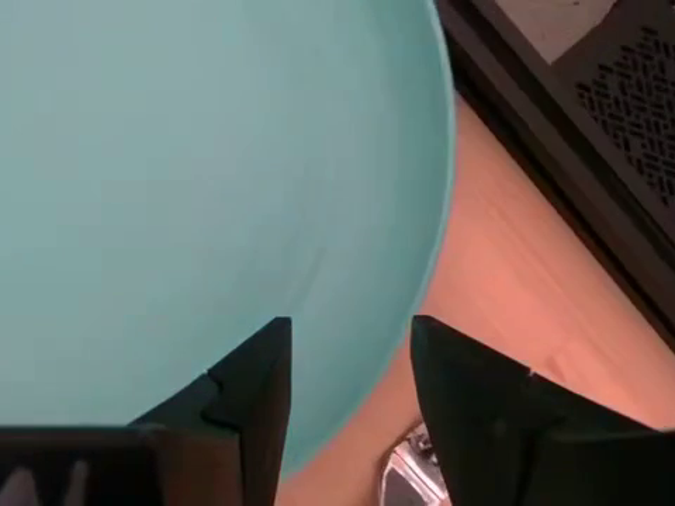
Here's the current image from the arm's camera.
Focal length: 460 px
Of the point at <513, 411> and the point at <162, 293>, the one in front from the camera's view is the point at <513, 411>.
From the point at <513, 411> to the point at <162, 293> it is 122 mm.
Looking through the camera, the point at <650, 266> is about 157 mm away.
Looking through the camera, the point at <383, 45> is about 145 mm away.
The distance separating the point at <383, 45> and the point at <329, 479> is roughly 143 mm.
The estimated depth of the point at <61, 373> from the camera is 148 mm.
